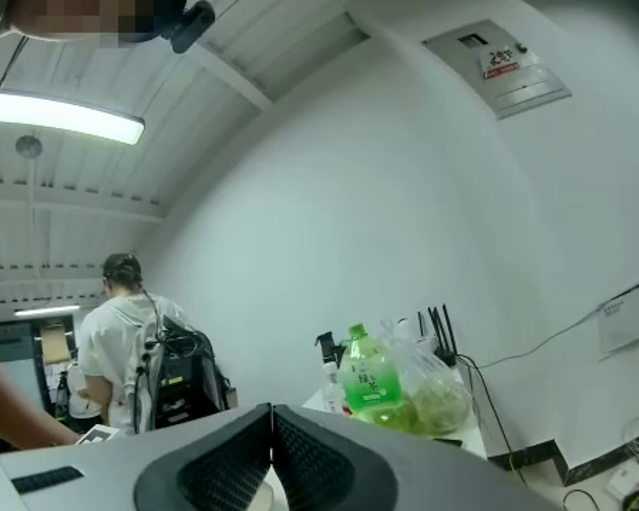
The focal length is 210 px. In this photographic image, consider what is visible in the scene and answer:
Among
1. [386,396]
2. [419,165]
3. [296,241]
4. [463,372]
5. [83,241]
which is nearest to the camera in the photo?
[386,396]

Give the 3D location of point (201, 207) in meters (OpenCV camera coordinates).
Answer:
(-1.083, -0.497, 1.843)

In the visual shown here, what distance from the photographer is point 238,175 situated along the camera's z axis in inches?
65.25

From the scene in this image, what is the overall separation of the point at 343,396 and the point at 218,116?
2174mm

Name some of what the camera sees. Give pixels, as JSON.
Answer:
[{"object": "wall sign", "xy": [495, 67]}]

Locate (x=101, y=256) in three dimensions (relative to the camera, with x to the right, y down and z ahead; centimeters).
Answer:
(-334.8, -15.3, 233.5)

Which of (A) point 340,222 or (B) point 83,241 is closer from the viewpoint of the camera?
(A) point 340,222

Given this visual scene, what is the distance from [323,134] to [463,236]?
3.261 ft

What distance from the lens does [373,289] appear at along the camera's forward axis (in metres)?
1.13

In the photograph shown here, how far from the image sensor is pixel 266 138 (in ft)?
5.15

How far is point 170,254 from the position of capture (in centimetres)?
203.7

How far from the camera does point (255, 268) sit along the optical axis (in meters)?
1.47

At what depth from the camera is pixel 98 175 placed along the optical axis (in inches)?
55.66

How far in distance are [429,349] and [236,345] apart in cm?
131.3

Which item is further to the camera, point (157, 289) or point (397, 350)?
point (157, 289)

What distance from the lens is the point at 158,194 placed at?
80.95 inches

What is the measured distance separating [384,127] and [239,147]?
1152 mm

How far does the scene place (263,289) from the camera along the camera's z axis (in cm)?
142.1
